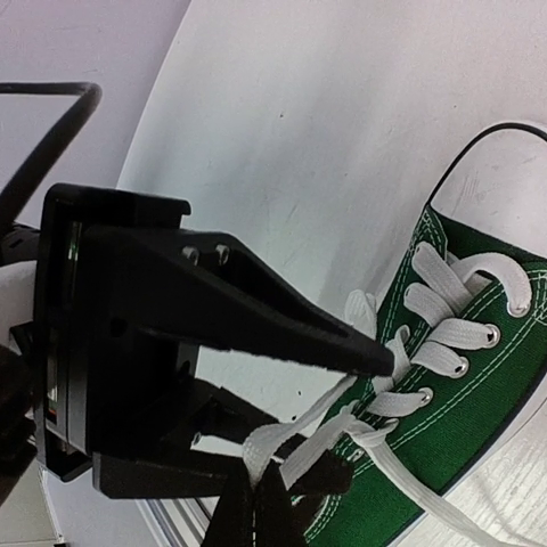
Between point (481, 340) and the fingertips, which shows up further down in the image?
The fingertips
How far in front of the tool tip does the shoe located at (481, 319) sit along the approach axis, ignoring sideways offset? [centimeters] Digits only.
4.9
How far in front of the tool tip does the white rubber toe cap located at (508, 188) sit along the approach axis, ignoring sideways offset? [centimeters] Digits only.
6.7
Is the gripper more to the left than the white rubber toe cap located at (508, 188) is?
Yes
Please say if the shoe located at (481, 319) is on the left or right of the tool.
right
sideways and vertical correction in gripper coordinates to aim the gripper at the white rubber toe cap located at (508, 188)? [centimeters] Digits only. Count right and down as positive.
(9.5, -6.0)
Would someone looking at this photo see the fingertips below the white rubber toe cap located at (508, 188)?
Yes
